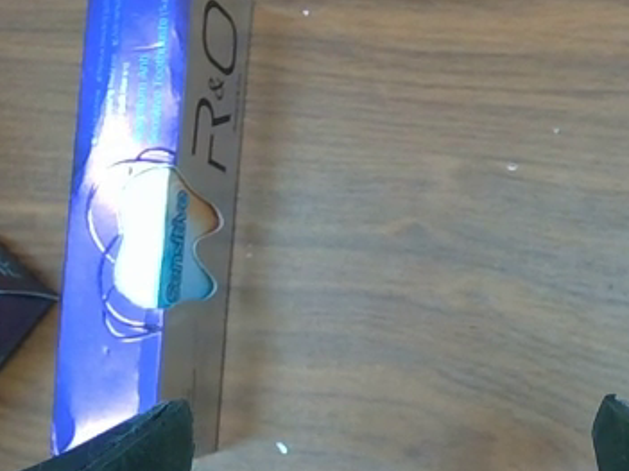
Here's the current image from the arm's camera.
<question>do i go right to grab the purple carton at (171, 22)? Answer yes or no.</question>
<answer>no</answer>
